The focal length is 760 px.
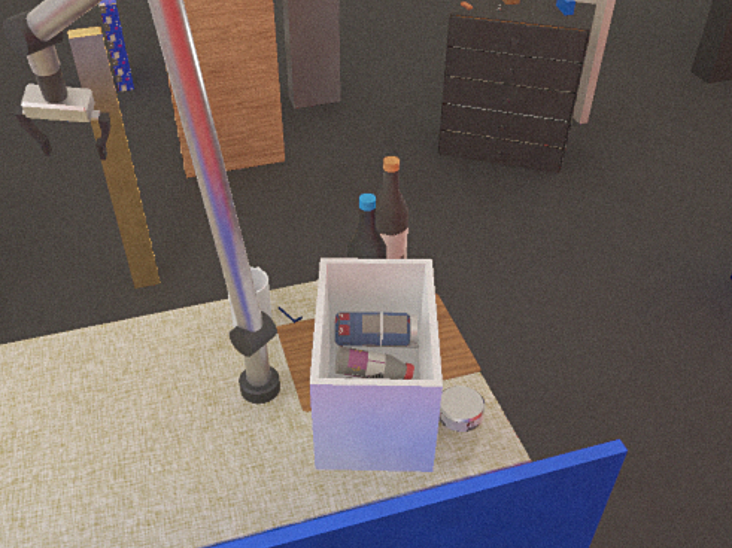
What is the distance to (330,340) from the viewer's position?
1.49 metres

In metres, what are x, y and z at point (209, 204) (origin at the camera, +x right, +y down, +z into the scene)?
(-0.237, -0.105, 1.150)

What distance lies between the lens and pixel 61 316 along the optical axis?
8.713 feet

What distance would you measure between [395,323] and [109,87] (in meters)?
1.43

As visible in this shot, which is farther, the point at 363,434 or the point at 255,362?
the point at 255,362

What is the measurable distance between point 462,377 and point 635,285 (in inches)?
62.23

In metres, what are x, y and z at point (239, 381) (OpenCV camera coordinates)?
(-0.234, 0.200, 1.392)

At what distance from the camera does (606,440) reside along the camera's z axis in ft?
7.46

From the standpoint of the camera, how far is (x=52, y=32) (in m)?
1.10

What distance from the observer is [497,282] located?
281.3cm

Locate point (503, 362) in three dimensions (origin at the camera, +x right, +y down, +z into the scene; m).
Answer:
(0.450, 0.292, 2.507)

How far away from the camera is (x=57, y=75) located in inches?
47.31

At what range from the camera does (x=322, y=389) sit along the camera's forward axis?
3.772ft

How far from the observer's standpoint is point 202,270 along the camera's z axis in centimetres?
285.3

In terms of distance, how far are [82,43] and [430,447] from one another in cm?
161.0

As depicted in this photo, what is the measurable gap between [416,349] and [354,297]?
183 mm

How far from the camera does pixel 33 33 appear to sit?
1.11 metres

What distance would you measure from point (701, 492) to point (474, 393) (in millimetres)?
1136

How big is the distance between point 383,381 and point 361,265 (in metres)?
0.28
